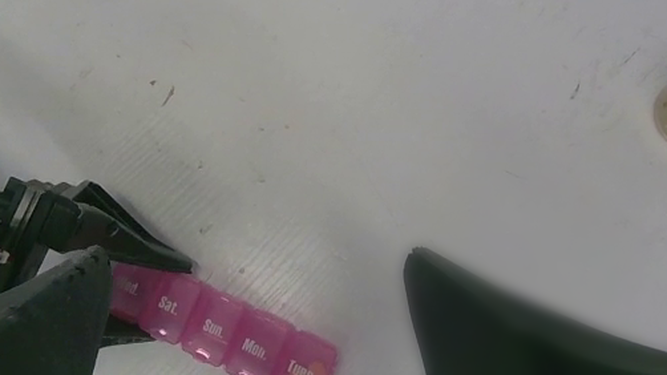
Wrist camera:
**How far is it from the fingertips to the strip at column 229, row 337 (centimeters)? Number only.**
15.9

